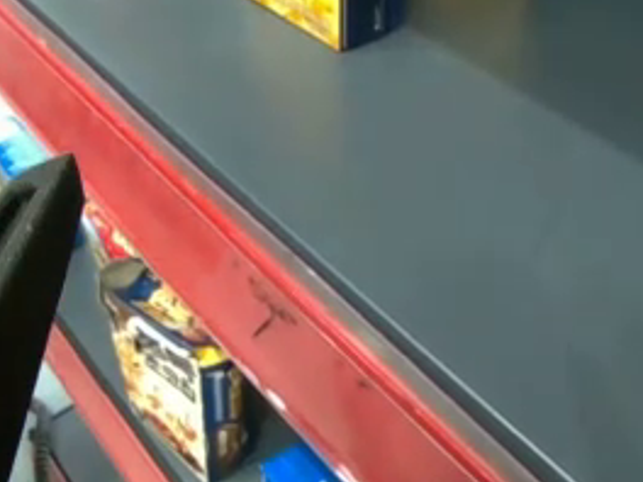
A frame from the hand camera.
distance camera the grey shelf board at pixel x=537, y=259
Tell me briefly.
About 11.2in from the camera.
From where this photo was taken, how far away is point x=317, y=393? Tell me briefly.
Close to 11.3in.
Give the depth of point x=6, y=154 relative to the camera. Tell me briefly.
Somewhere near 32.1in.
